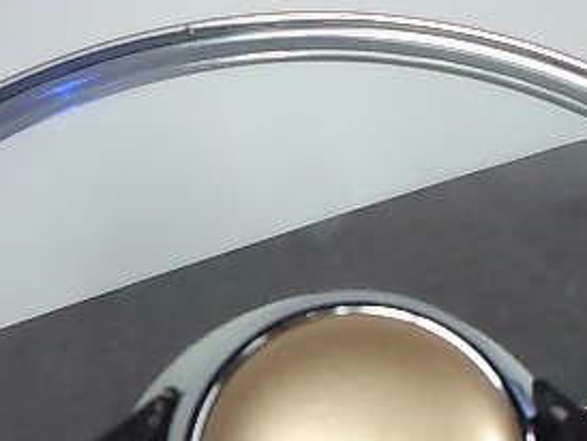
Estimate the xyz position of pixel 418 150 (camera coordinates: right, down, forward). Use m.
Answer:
(0.127, -0.071, 0.978)

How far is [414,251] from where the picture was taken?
89.4 cm

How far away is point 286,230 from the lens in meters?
0.99

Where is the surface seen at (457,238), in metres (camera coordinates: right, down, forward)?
(0.152, 0.017, 0.892)

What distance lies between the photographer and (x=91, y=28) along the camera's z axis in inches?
32.81

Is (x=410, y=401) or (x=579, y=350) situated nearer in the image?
(x=410, y=401)

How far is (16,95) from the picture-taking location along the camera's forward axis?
0.18 m

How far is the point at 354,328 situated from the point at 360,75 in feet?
2.73

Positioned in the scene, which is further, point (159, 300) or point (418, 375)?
point (159, 300)

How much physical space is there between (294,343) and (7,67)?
776 millimetres

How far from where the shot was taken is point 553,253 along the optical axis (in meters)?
0.84

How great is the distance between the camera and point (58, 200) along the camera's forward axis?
90.9cm

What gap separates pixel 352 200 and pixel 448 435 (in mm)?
890

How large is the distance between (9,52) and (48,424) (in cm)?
31.1

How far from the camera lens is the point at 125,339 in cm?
89.1

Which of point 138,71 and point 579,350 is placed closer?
point 138,71

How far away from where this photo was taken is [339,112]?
938 mm
